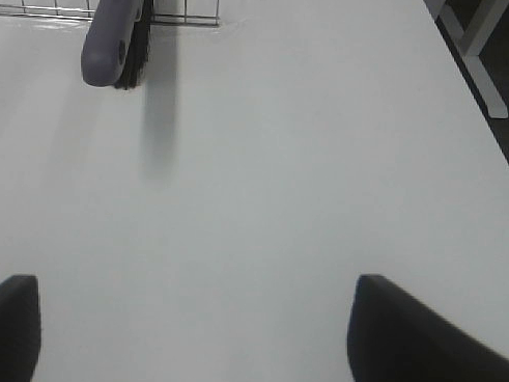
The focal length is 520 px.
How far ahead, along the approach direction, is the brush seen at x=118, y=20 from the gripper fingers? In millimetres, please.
The brush seen at x=118, y=20: 292 millimetres.

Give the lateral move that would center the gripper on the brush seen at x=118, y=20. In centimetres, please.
It's 5.0 centimetres left.

